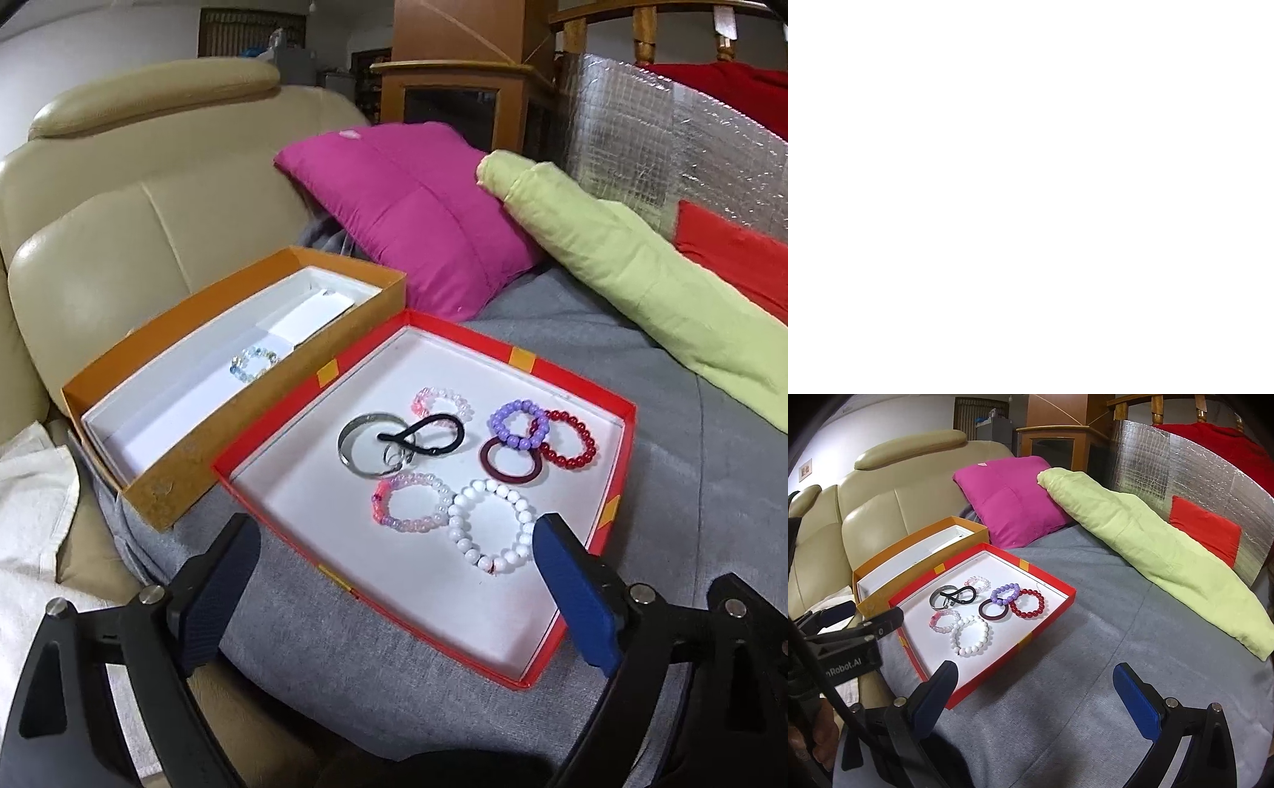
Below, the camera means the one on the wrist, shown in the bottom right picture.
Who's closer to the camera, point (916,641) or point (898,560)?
Point (916,641).
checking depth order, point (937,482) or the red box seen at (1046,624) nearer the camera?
The red box seen at (1046,624).
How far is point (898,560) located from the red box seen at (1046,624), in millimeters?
Approx. 422 mm.
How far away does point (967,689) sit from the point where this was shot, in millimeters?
Approx. 197 mm.
